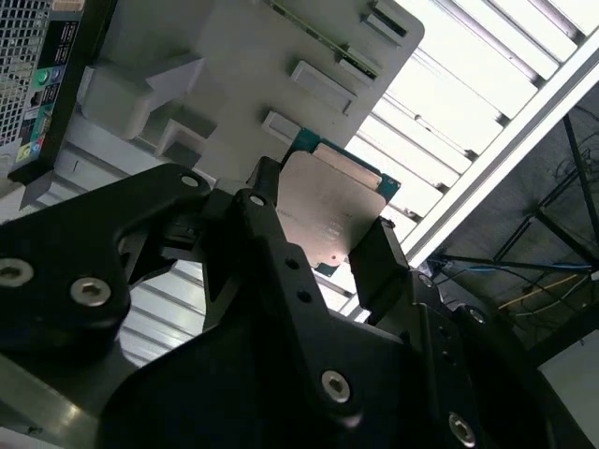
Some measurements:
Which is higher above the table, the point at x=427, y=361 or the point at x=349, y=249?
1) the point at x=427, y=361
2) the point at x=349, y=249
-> 1) the point at x=427, y=361
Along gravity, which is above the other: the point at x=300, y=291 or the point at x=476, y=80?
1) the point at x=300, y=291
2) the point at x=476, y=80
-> 1) the point at x=300, y=291
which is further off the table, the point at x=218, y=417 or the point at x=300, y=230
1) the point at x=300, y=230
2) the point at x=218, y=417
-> 2) the point at x=218, y=417
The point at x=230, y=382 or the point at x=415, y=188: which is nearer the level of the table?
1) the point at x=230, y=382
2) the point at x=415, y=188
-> 2) the point at x=415, y=188
